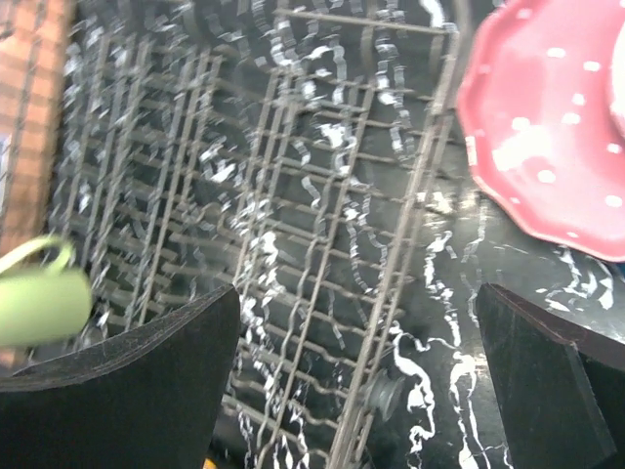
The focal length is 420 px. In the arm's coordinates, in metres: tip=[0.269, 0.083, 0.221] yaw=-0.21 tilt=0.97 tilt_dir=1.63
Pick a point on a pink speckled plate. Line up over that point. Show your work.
Pink speckled plate: pixel (596, 199)
Spot straight below the gripper: (443, 270)
Error right in the image ~ 0.106 m
Error up in the image ~ 0.047 m
Image right, in the arm's axes = (cos(yaw), sin(yaw)) = (cos(-0.21), sin(-0.21)) = (0.978, -0.208)
Image up, in the arm's axes = (-sin(yaw), cos(yaw)) = (0.208, 0.978)
Move = error right * image right + error up * image up = 0.106 * (0.978, -0.208) + 0.047 * (0.208, 0.978) = (0.113, 0.024) m
Goal = tip + move = (0.269, 0.083) + (0.113, 0.024) = (0.382, 0.107) m
Distance to move = sqrt(0.113**2 + 0.024**2) = 0.116 m
Lined up before moving (within 0.02 m)? 0.116 >= 0.02, so no
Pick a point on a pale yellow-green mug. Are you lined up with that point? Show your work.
Pale yellow-green mug: pixel (20, 307)
Spot straight below the gripper: (443, 270)
Error right in the image ~ -0.386 m
Error up in the image ~ -0.035 m
Image right, in the arm's axes = (cos(yaw), sin(yaw)) = (cos(-0.21), sin(-0.21)) = (0.978, -0.208)
Image up, in the arm's axes = (-sin(yaw), cos(yaw)) = (0.208, 0.978)
Move = error right * image right + error up * image up = -0.386 * (0.978, -0.208) + (-0.035) * (0.208, 0.978) = (-0.385, 0.046) m
Goal = tip + move = (0.269, 0.083) + (-0.385, 0.046) = (-0.116, 0.129) m
Distance to move = sqrt((-0.385)**2 + 0.046**2) = 0.388 m
Lined up (within 0.02 m)? 0.388 >= 0.02, so no
